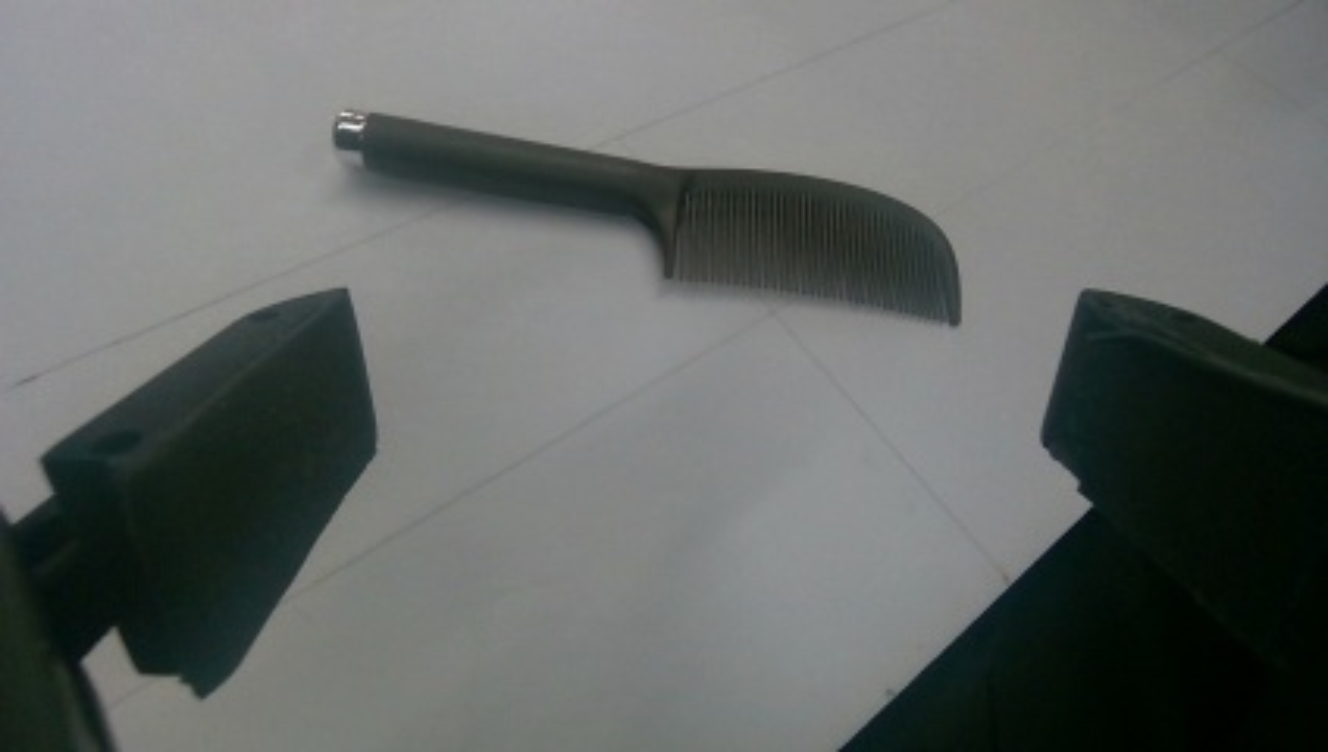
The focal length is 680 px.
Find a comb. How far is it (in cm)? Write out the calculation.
Position in the image: (768, 230)
Edges: (368, 167), (953, 262)
Span in the image = √((953 - 368)² + (262 - 167)²) = 593 px
True span ≈ 20.5 cm
Distance = focal length × true span / span in the image = 680 × 20.5 / 593 = 23.5 cm
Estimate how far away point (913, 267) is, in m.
0.240
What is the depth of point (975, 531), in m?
0.199
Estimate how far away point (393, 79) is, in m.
0.254
